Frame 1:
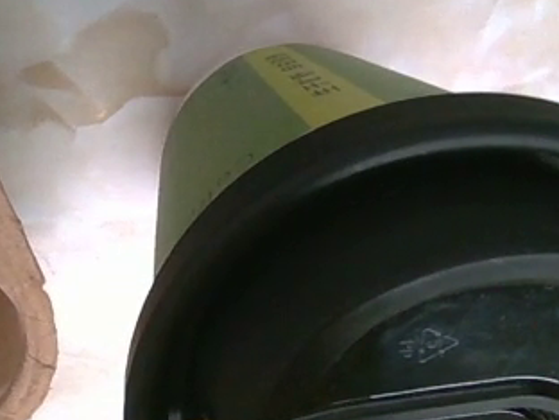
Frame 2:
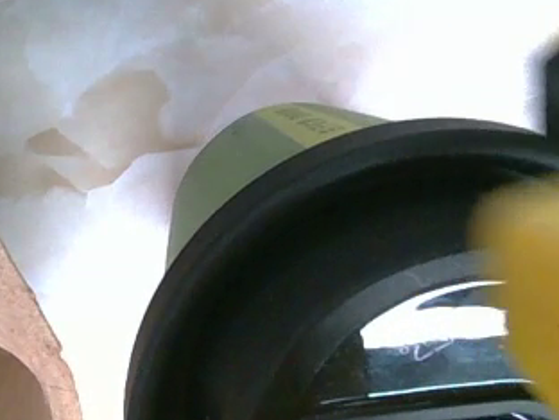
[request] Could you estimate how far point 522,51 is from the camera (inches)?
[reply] Approximately 8.1in.
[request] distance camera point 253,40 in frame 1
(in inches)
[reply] It's roughly 7.6in from the lens.
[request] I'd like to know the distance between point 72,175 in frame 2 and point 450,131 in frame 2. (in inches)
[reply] Somewhere around 5.0in.
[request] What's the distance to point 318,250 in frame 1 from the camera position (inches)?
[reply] I'd estimate 3.2in.
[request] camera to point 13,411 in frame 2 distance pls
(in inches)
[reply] Estimated at 6.9in.
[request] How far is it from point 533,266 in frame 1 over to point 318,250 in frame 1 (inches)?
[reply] My estimate is 0.9in.
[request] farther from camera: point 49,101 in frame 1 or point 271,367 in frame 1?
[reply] Point 49,101 in frame 1, I'd say.
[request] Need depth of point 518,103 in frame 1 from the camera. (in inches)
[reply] It's roughly 3.4in from the lens.
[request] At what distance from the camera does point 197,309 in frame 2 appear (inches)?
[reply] Roughly 3.5in.
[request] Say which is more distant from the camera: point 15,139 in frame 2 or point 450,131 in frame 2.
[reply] Probably point 15,139 in frame 2.
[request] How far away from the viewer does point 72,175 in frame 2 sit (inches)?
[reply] Roughly 7.4in.
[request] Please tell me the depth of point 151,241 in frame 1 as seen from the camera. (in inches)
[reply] Approximately 8.2in.
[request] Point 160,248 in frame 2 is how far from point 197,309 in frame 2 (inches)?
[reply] ~4.5in
